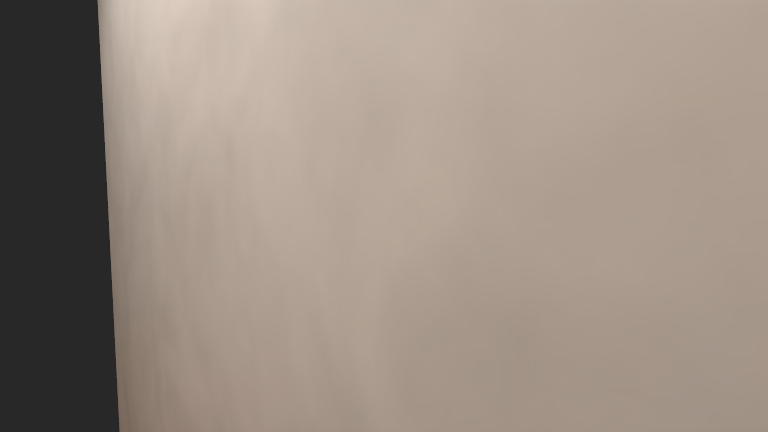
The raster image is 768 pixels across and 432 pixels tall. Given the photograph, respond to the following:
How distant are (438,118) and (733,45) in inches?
10.90

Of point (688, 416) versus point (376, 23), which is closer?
point (688, 416)

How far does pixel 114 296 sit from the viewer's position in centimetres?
227.7

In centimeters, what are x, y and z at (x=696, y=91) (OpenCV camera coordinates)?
(20.0, -8.0, 35.7)

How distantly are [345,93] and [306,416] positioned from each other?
482mm

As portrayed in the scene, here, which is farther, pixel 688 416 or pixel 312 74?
pixel 312 74

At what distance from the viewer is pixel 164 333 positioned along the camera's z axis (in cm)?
157.9

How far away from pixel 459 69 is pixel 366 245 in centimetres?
25.0

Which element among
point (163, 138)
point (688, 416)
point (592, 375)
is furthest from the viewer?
point (163, 138)

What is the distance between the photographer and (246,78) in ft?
3.267

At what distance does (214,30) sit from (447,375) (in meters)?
0.880

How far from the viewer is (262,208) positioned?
0.956m

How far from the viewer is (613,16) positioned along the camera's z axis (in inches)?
15.85

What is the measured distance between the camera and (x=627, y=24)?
1.293ft

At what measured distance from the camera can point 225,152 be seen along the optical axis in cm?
110.2

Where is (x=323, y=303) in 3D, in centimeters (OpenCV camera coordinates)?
(-8.5, 12.3, 78.5)

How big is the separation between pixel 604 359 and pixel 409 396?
264 millimetres

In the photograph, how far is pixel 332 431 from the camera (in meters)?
0.776

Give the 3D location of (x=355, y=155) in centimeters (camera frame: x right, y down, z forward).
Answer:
(-3.6, -7.6, 70.1)

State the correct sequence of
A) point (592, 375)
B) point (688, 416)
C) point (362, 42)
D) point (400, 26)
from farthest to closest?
point (362, 42), point (400, 26), point (592, 375), point (688, 416)

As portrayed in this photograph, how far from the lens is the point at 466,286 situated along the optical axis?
541 millimetres

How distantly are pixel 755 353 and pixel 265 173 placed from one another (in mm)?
754

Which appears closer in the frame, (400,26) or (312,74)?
(400,26)
